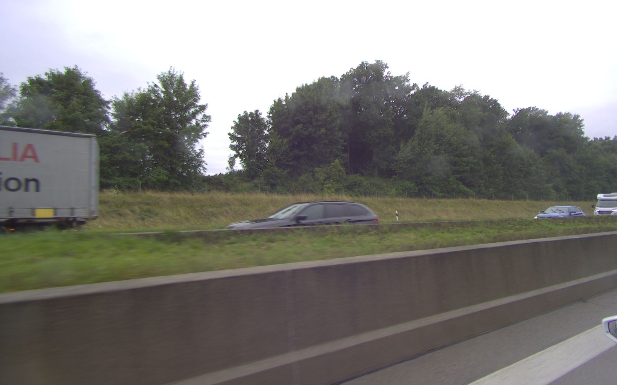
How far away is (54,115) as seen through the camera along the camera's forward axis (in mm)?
31568

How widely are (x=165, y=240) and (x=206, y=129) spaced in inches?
1408

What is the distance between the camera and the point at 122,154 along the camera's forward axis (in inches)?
494

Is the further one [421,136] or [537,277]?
[421,136]

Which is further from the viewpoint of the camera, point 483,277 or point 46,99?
point 46,99

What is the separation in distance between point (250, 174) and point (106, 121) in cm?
1867

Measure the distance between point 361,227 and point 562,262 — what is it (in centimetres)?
309

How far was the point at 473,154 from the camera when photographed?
6182 centimetres

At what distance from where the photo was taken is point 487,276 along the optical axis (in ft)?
12.3

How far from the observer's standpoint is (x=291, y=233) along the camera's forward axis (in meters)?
5.26

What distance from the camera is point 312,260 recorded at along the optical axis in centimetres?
288

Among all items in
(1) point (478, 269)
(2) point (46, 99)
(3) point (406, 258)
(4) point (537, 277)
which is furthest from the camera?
(2) point (46, 99)

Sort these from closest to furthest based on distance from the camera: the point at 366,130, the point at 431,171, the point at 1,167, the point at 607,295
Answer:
the point at 607,295, the point at 1,167, the point at 431,171, the point at 366,130

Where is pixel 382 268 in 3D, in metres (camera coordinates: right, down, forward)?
(0.68, 0.67, 2.99)

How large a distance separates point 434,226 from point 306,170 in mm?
43631

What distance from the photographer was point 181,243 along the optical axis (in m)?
4.15

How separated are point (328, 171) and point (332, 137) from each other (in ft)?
20.3

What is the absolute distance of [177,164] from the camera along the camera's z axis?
35.5m

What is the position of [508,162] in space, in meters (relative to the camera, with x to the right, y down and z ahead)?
(42.57, -6.73, 68.28)

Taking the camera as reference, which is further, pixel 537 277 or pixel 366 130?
pixel 366 130

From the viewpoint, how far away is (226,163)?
129ft

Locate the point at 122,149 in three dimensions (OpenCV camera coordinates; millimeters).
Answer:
(-7470, -1711, 12554)

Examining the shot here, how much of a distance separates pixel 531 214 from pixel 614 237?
3.92m
